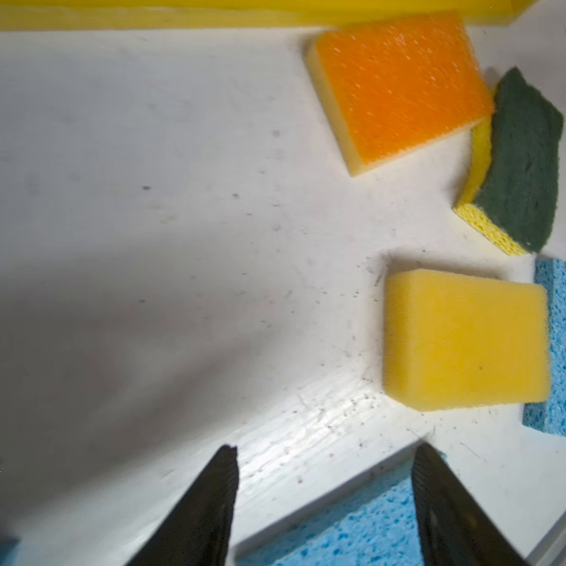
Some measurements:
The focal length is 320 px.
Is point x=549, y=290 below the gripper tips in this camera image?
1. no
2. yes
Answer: 1
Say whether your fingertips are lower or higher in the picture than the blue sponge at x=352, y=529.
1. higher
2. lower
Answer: 1
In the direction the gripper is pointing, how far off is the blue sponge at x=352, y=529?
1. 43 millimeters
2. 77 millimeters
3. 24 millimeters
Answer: 3
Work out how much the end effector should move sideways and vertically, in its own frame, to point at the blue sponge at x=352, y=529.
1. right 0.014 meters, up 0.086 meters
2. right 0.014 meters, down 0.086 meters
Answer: 2
